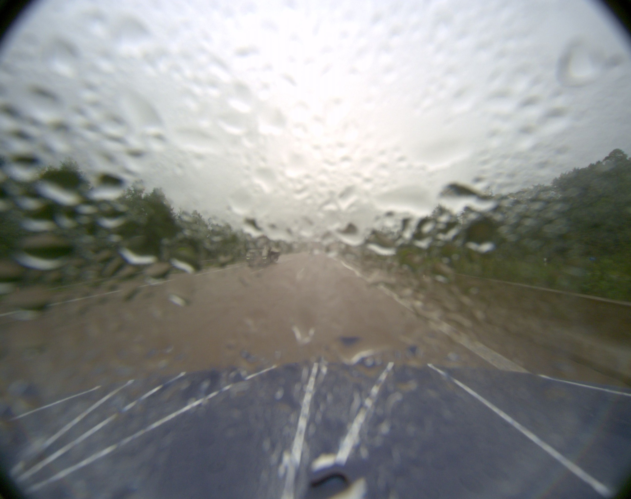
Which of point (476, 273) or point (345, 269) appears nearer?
point (476, 273)

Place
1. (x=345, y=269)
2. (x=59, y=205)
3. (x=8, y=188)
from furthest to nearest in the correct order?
(x=59, y=205)
(x=8, y=188)
(x=345, y=269)

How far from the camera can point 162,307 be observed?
273 inches

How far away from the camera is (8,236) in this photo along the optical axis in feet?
56.2

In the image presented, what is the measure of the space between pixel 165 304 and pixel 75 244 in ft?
88.8

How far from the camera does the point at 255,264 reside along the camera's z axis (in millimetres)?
27351

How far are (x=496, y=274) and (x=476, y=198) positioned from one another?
283 ft

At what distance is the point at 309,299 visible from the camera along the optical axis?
740 cm

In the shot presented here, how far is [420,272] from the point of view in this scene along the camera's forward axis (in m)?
7.68

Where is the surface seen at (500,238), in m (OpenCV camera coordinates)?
(48.94, -3.59, 59.09)

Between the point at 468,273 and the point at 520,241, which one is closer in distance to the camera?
the point at 468,273

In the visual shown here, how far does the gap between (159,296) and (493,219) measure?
8407cm

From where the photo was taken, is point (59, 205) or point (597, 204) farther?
point (597, 204)

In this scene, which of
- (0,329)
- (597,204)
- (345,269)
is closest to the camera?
(0,329)

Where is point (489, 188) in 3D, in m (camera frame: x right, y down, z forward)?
(56.04, -20.42, 71.88)

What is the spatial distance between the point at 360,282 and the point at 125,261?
39.7 meters

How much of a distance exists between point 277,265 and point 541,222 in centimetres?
5859

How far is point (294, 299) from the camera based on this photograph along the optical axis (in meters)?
7.53

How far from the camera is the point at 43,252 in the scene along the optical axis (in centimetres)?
2066

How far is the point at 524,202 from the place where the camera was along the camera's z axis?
200 ft

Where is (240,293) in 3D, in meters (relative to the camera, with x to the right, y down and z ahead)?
(-3.03, 1.64, 8.77)

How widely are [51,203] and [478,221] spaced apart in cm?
9273

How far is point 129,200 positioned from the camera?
34.2m
